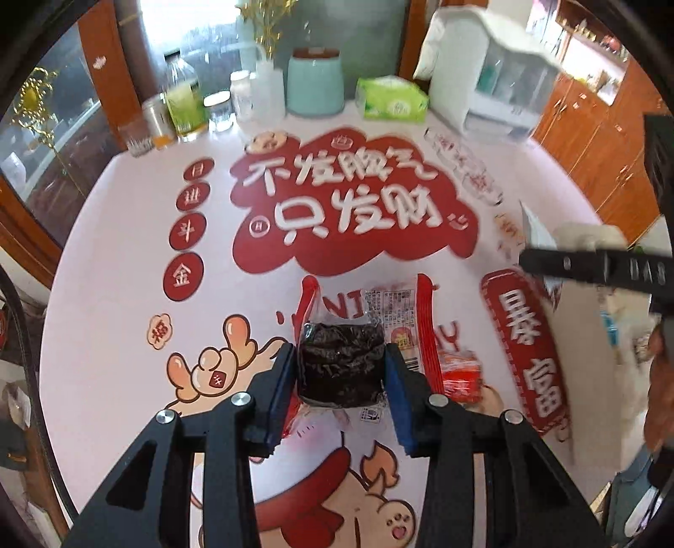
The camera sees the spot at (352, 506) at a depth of 6.2 in.
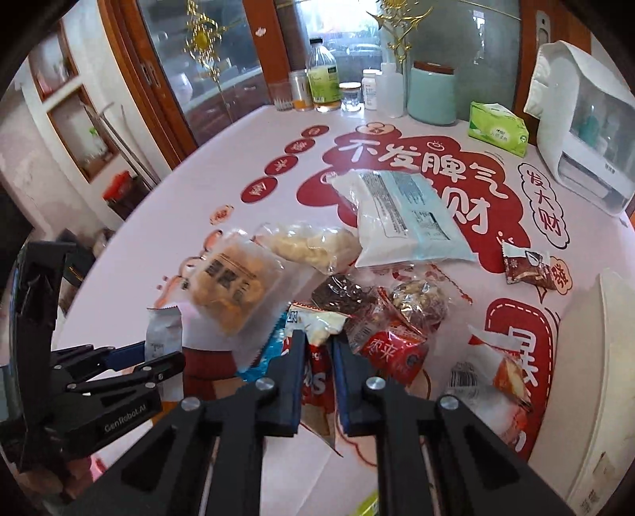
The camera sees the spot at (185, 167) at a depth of 17.8 in.
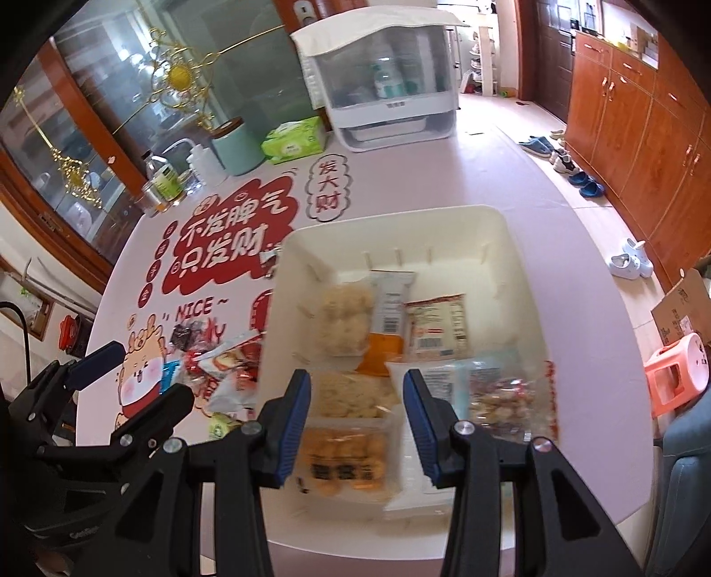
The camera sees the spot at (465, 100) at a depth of 76.5 in.
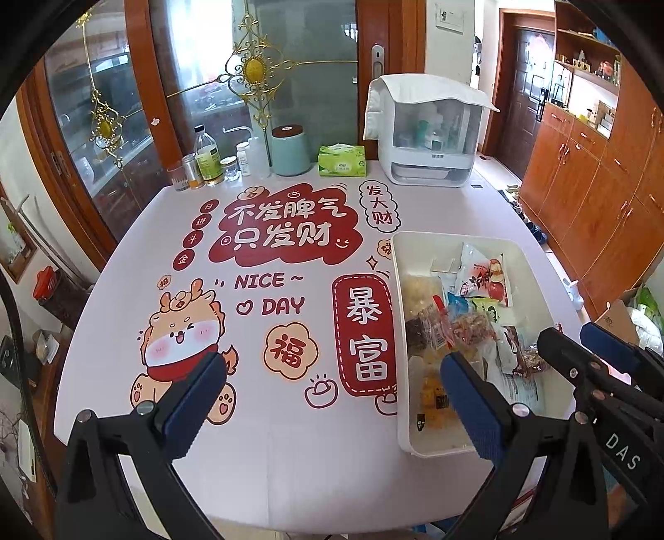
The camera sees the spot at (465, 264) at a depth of 14.2 in.
